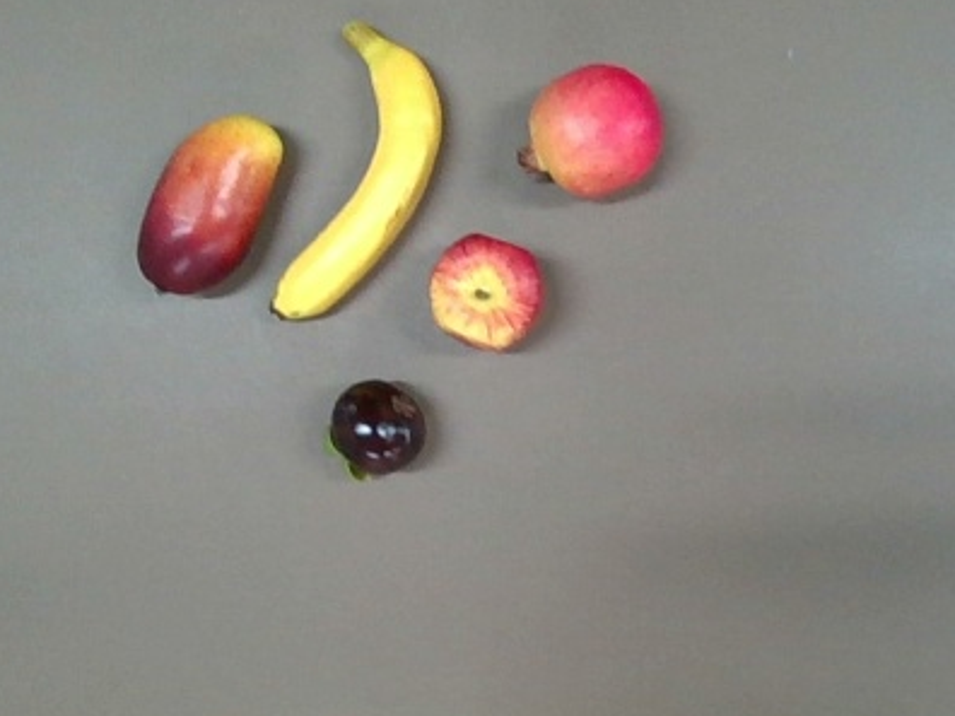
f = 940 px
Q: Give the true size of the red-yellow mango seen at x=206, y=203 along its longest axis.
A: Roughly 4.6 in.
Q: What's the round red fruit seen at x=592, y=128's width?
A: Roughly 3.2 in.
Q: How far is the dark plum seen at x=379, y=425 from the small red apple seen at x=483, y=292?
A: Roughly 4.1 in.
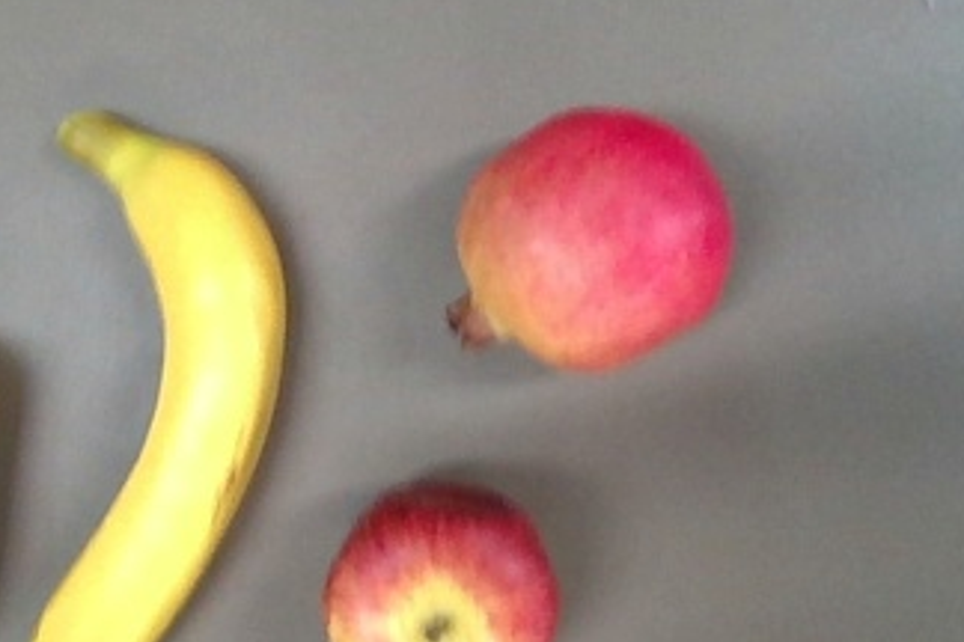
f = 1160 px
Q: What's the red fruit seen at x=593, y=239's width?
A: Roughly 3.1 in.
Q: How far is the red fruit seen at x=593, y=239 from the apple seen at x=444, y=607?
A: Roughly 4.3 in.
